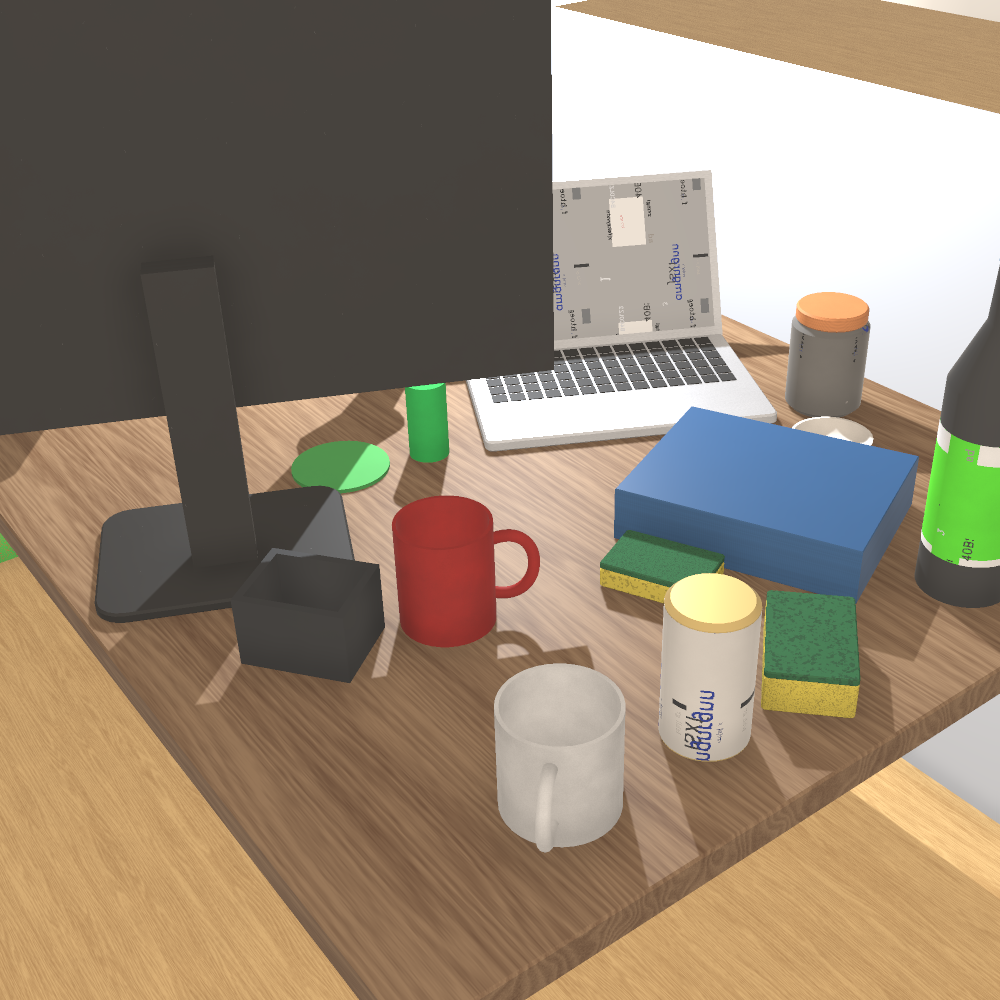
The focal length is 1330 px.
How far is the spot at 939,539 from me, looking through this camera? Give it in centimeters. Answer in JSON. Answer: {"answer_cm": 106.7}
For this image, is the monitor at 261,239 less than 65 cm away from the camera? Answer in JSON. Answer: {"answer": false}
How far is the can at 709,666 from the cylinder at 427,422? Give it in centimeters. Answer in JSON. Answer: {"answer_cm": 48.8}
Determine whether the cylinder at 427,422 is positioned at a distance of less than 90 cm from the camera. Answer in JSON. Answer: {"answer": false}
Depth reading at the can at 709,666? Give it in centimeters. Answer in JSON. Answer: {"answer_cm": 88.7}
